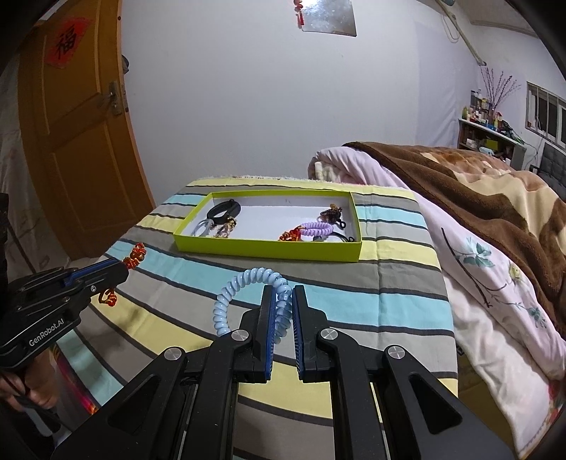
Looking at this photo, what's the depth of point 281,139 in cm?
=> Close to 130.4 cm.
Looking at this photo, what's the depth of point 237,58 in cm?
=> Close to 93.8 cm.
Looking at this photo, what's the depth of point 284,87 in cm?
=> Close to 110.6 cm.
Looking at this photo, what's the depth of point 194,286 in cm?
=> Close to 26.7 cm.
Looking at this photo, what's the depth of point 126,259 in cm?
=> Close to 16.2 cm.
Looking at this photo, what's the depth of point 237,211 in cm?
=> Close to 39.5 cm.
What's the camera depth reading for point 386,163 in cm?
=> 59.6 cm.
